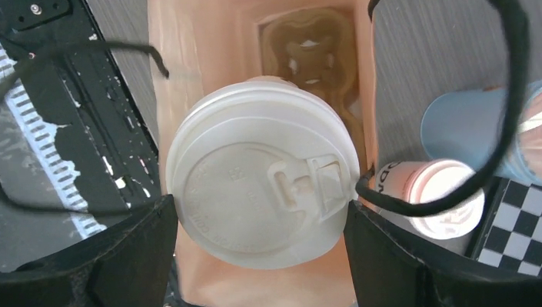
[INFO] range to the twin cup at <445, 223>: 358 mm
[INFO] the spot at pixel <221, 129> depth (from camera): 126 mm
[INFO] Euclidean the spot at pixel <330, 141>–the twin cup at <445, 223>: 296 mm
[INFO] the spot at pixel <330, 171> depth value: 130 mm
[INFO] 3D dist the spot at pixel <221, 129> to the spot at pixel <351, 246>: 68 mm
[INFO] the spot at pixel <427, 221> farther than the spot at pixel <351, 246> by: 223 mm
